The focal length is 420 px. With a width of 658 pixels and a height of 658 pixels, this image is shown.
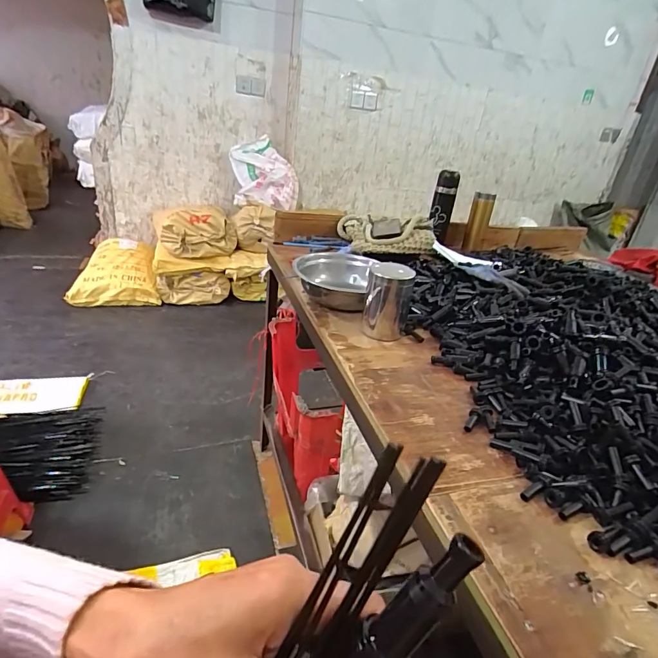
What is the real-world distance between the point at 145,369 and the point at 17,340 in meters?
0.586

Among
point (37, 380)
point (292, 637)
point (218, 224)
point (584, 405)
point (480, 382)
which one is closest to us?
point (292, 637)

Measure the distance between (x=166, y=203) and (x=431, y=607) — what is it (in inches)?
108.98

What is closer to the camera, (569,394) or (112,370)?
(569,394)

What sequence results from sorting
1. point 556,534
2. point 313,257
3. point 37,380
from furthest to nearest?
point 37,380, point 313,257, point 556,534

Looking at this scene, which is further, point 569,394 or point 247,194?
point 247,194

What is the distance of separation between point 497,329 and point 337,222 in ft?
1.978

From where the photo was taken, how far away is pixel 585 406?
1.741 feet

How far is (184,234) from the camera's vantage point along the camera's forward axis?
7.047 ft

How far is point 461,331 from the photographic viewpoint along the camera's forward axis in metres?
0.750

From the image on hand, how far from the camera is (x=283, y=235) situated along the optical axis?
3.790 feet

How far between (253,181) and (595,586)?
7.849 feet

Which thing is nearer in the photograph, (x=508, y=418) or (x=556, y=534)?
(x=556, y=534)

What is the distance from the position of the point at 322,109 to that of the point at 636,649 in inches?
99.32

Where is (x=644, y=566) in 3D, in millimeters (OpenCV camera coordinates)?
(291, 219, 384)

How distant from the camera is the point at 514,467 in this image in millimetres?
485

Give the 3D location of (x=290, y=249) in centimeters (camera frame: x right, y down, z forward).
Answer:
(-10.2, -21.2, 111.5)

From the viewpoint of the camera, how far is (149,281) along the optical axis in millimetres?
2220

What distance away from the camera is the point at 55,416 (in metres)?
1.423

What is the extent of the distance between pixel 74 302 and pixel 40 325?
23.5cm

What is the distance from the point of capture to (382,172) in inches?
100.39

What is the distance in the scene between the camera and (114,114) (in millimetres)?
2279

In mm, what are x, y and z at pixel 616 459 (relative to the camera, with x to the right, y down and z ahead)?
(316, 143, 459)
